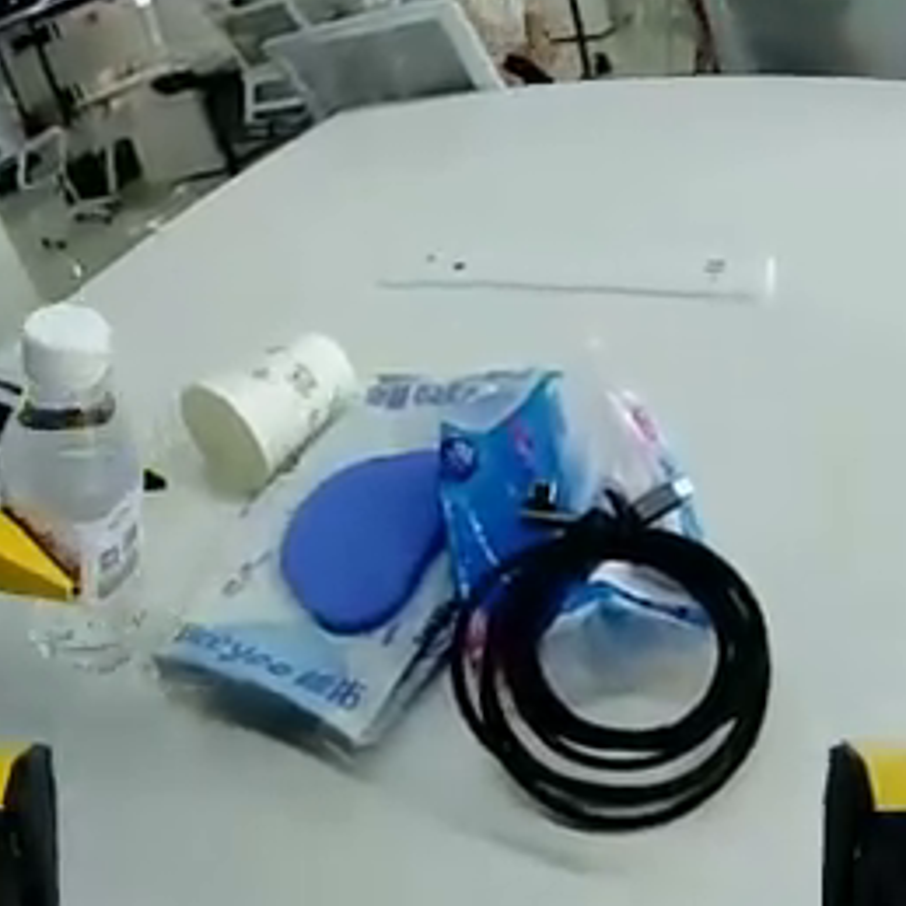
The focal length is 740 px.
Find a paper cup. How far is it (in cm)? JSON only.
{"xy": [274, 414], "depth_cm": 40.4}
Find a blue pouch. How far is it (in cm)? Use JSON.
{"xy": [362, 540], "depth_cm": 34.9}
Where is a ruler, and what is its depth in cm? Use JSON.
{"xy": [596, 274], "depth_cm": 52.2}
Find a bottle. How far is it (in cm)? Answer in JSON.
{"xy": [75, 491], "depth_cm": 25.0}
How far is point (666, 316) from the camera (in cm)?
45.9
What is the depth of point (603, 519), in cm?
27.0
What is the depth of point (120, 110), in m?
4.27
